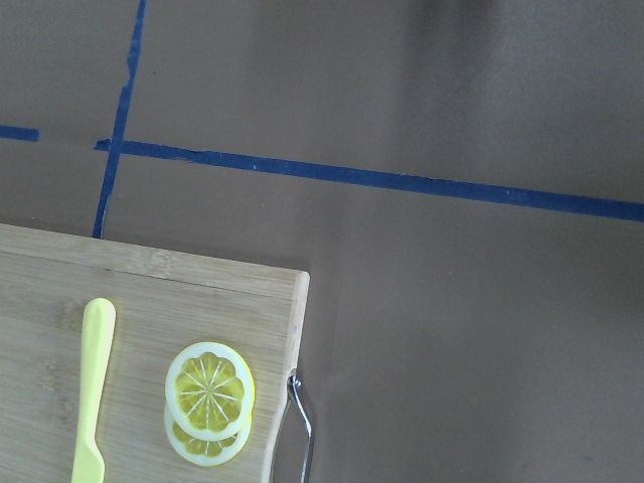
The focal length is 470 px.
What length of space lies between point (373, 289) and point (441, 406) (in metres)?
0.080

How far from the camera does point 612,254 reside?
0.262 meters

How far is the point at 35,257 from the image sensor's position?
33.7 cm

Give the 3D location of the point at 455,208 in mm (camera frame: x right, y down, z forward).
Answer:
(81, -19, 284)

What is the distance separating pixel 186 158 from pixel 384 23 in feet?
0.535

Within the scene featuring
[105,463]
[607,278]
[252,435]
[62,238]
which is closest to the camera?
[607,278]

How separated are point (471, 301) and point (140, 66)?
28.8 centimetres

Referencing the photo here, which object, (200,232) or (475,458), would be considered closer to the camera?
(475,458)

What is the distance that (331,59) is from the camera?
12.21 inches

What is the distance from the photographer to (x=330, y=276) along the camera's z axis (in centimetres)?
29.9

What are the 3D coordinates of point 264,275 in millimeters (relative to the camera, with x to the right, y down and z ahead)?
(-37, 22, 294)

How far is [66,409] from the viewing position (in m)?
0.319

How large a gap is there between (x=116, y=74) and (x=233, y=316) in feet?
0.683

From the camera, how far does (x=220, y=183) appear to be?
0.323 meters

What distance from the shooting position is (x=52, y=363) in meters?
0.325

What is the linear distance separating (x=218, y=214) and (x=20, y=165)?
178 mm

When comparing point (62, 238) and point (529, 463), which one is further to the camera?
point (62, 238)

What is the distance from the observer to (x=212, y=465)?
289mm

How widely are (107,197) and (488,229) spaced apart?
0.881 ft

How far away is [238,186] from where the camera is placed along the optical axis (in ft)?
1.049

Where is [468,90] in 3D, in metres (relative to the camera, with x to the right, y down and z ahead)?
(0.089, -0.093, 0.287)

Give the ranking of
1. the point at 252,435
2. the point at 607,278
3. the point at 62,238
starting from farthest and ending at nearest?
1. the point at 62,238
2. the point at 252,435
3. the point at 607,278

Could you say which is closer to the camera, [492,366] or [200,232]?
[492,366]
